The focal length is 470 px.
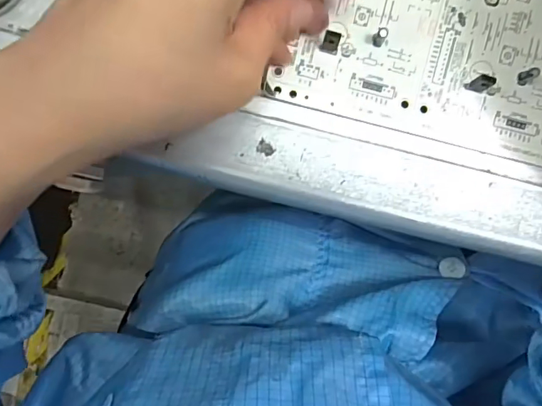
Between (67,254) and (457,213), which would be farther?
(67,254)

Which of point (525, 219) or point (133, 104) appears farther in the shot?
point (525, 219)

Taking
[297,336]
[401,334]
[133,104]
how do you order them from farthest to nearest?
[401,334]
[297,336]
[133,104]

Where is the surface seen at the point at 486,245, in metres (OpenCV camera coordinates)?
(0.109, 0.022, 0.229)

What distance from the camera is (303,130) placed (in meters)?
0.23

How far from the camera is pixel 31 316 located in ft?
0.74

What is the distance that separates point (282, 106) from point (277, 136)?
1.8cm

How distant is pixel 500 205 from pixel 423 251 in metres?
0.16

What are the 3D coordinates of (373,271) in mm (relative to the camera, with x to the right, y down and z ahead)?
(82, 55, 369)

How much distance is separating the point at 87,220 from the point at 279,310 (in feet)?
2.48

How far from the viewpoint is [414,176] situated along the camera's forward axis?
22.7cm

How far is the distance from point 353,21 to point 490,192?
0.11 metres

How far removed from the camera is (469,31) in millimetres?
230

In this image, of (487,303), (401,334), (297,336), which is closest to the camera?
(297,336)

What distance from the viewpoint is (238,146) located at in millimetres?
229

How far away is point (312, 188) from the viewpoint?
0.23 metres

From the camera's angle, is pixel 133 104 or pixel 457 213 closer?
pixel 133 104

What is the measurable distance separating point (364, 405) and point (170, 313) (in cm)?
18.0

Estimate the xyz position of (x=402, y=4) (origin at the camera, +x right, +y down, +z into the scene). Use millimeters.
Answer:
(66, -99, 230)

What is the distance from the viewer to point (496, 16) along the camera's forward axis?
229 mm

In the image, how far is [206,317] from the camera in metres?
0.34

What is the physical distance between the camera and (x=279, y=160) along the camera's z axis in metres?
0.23

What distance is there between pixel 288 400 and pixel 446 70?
0.583 ft
